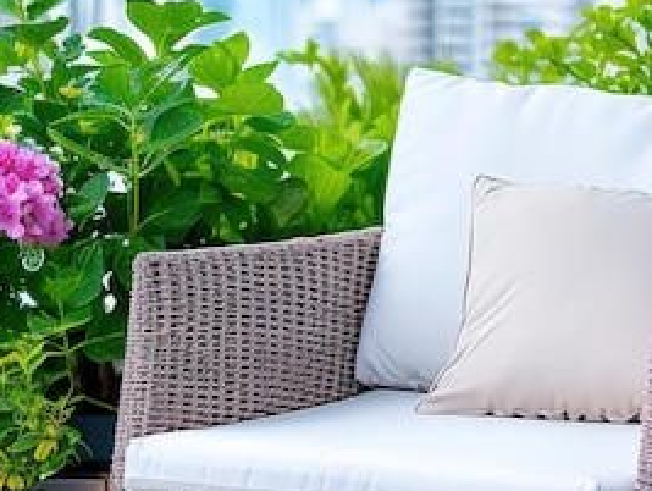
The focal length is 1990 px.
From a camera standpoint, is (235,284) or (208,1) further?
(208,1)

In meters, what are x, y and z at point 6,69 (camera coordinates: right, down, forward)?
(-0.44, -0.24, 2.75)

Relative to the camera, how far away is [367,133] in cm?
308

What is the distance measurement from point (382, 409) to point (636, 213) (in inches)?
15.0

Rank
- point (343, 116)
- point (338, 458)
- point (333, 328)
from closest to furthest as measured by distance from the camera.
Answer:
point (338, 458) < point (333, 328) < point (343, 116)

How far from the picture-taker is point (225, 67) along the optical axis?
107 inches

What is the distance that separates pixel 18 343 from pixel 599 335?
0.72m

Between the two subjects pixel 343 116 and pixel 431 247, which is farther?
pixel 343 116

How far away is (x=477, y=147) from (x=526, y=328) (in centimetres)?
34

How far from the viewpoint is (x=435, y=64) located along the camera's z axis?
10.6 ft

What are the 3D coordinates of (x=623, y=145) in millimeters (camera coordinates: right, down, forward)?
(378, -127, 2543)

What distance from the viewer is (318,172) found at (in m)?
2.87

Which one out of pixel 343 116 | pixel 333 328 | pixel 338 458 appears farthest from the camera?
pixel 343 116

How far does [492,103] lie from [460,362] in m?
0.41

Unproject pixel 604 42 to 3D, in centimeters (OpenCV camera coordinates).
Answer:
(44, -32, 315)

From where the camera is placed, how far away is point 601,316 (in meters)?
2.31

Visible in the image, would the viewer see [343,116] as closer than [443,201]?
No

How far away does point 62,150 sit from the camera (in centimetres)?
269

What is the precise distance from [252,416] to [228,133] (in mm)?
598

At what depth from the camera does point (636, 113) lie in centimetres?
256

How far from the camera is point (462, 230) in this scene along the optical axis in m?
2.55

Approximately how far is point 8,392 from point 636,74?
3.91 ft

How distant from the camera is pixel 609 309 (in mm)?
2315
